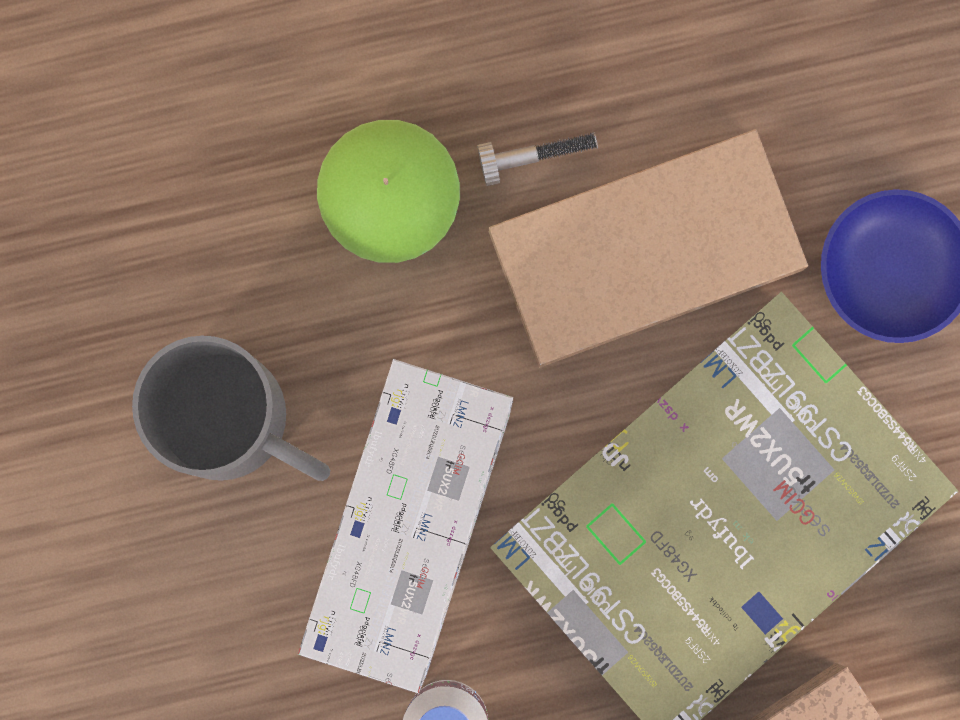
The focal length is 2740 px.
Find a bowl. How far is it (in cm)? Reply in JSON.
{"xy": [894, 266], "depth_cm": 154.5}
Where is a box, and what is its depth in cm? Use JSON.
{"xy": [647, 248], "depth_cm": 152.3}
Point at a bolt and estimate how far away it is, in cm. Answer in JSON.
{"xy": [528, 155], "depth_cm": 153.7}
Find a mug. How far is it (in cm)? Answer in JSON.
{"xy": [214, 412], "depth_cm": 154.0}
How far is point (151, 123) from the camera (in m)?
1.555
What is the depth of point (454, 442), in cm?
134.4
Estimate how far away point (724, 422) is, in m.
1.518
